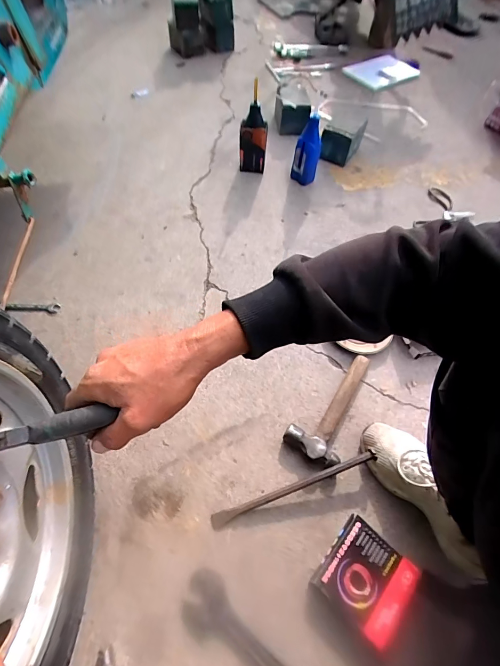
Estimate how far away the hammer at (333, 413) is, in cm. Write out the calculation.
Opposite edges: (357, 355), (324, 467)
Actual size across the view ≈ 23.6 cm
Size in the image = √((357 - 324)² + (467 - 355)²) = 117 px
Focal length ≈ 340 px
Distance from the camera = focal length · actual size / size in the image = 340 · 23.6 / 117 = 68.6 cm
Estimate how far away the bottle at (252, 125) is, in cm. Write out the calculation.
Opposite edges: (256, 77), (249, 173)
Actual size across the view ≈ 28.0 cm
Size in the image = √((256 - 249)² + (173 - 77)²) = 96 px
Distance from the camera = focal length · actual size / size in the image = 340 · 28.0 / 96 = 99.2 cm
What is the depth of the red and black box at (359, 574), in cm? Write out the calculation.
Opposite edges: (330, 548), (405, 614)
Actual size across the view ≈ 15.7 cm
Size in the image = √((405 - 330)² + (614 - 548)²) = 100 px
Distance from the camera = focal length · actual size / size in the image = 340 · 15.7 / 100 = 53.4 cm
